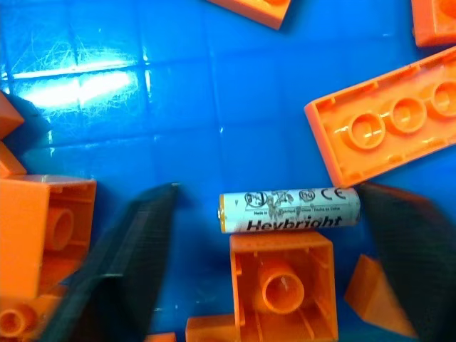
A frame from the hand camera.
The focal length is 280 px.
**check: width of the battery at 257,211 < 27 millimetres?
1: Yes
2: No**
1

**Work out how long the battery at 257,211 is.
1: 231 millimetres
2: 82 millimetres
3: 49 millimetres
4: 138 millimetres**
3

